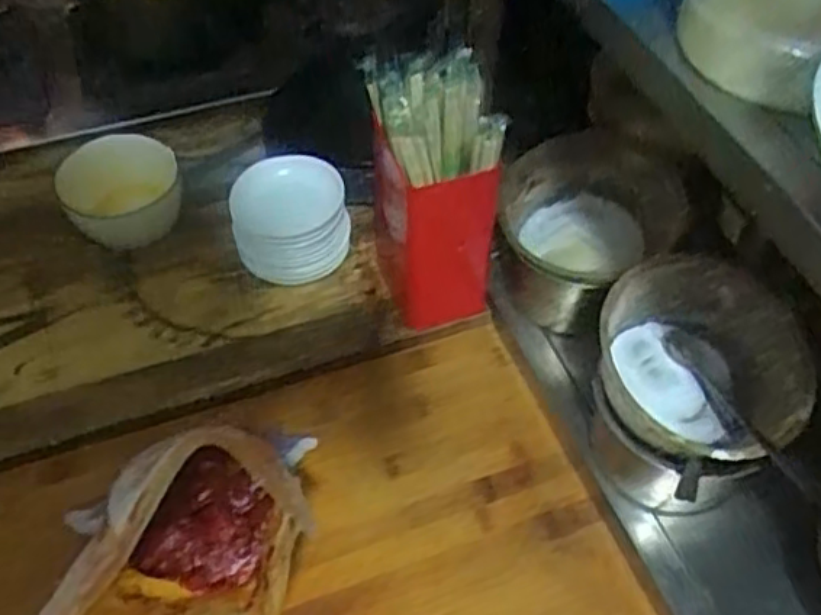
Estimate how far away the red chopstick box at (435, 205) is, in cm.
67.8
